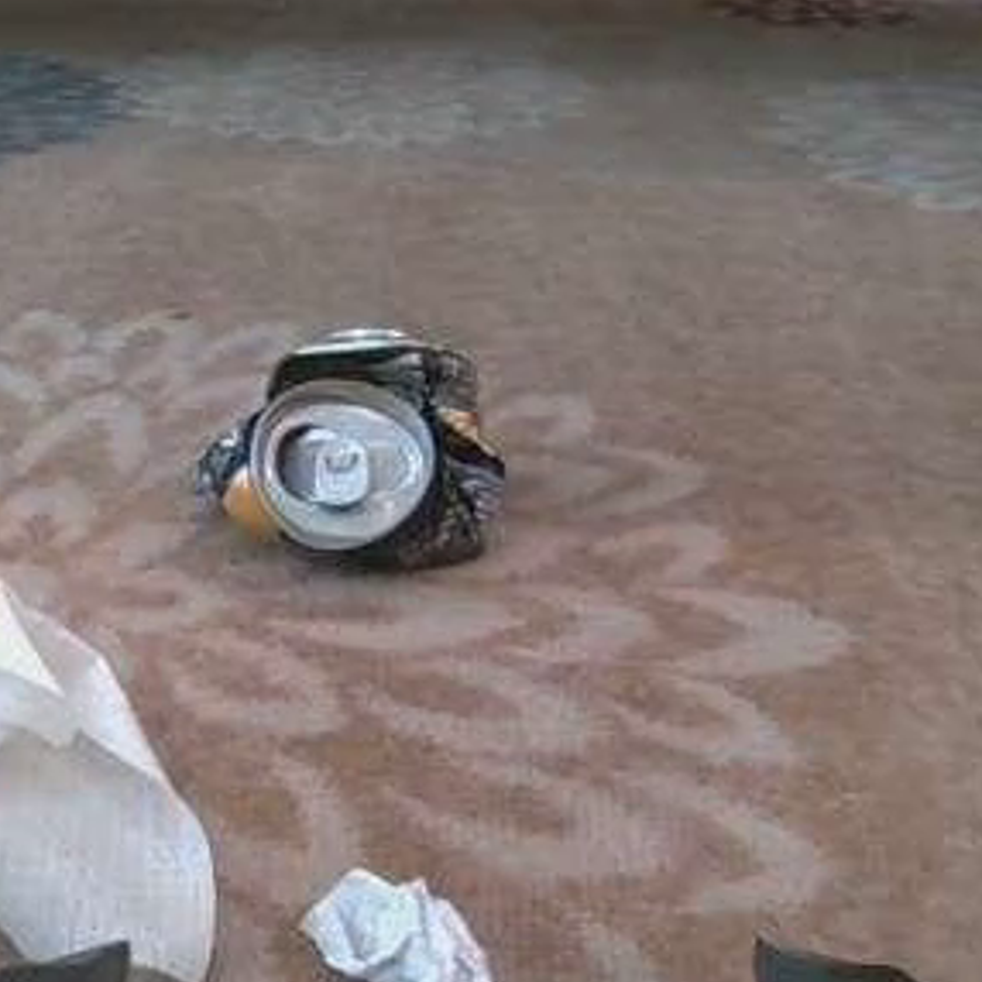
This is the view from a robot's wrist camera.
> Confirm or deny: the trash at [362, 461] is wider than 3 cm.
yes
